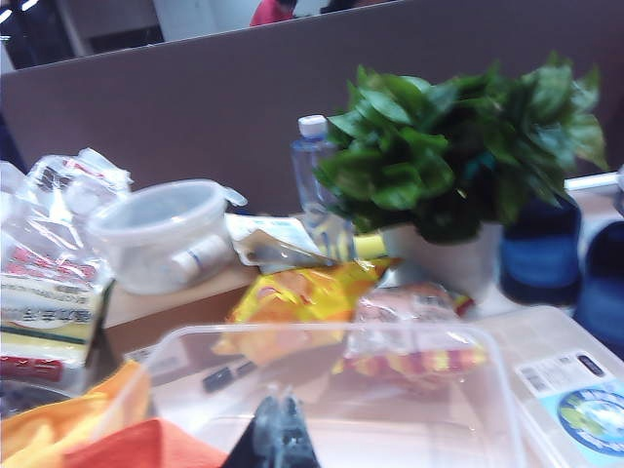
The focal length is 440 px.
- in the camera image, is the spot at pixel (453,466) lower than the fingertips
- yes
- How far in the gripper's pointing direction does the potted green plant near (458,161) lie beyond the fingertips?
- 30.9 centimetres
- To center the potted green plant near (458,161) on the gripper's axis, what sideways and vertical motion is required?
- right 12.7 centimetres, down 7.0 centimetres
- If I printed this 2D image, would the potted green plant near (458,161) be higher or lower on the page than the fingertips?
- higher
